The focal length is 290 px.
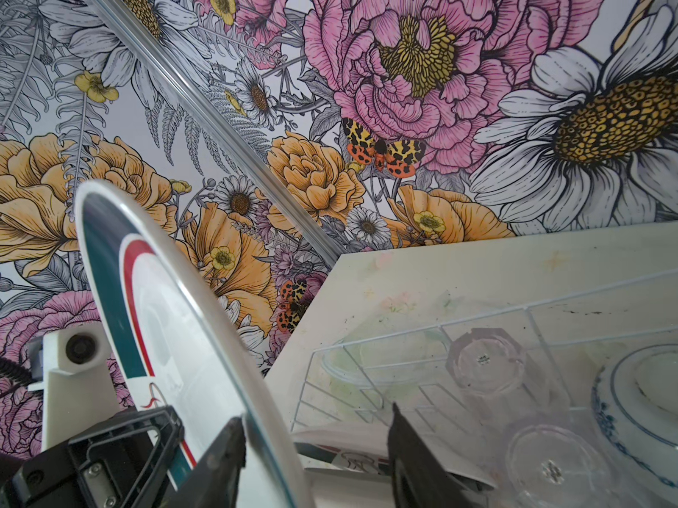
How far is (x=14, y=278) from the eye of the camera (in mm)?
473

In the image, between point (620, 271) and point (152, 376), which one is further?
point (620, 271)

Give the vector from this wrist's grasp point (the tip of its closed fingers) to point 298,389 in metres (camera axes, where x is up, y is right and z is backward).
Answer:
(-0.211, -0.076, -0.486)

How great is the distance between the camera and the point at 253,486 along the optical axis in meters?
0.09

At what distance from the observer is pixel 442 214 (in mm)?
568

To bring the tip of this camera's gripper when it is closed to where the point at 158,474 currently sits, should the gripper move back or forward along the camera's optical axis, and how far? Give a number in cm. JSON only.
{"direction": "forward", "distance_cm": 5.7}

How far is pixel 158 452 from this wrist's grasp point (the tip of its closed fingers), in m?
0.12

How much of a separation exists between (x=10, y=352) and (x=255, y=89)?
650 millimetres

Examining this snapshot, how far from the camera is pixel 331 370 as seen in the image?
0.55 m

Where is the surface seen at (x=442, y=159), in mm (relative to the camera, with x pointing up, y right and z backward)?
(140, 164, -480)

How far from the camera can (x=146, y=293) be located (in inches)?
5.34

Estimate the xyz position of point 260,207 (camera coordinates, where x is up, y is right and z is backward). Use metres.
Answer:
(0.118, -0.219, -0.773)

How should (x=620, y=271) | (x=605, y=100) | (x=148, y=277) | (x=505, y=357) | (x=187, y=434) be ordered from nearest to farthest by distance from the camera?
(x=148, y=277)
(x=187, y=434)
(x=505, y=357)
(x=605, y=100)
(x=620, y=271)

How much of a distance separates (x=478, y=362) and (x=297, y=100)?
501 millimetres

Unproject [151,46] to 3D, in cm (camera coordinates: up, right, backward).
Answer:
(42.7, -41.4, -61.7)

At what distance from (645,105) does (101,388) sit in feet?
1.81

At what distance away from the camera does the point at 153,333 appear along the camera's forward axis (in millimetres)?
148

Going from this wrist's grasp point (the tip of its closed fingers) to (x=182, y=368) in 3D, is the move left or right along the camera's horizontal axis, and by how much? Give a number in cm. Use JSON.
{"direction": "left", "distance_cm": 7.0}

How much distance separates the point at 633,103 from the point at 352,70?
0.33m

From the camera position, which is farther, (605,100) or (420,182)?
(420,182)

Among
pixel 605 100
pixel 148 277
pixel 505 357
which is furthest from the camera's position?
pixel 605 100

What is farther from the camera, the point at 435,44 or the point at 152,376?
the point at 435,44

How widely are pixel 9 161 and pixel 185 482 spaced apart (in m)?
0.74

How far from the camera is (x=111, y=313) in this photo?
6.87 inches

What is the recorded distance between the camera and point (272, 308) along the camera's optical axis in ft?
2.54

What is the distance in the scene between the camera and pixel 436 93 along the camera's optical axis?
412 millimetres

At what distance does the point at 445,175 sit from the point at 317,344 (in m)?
0.41
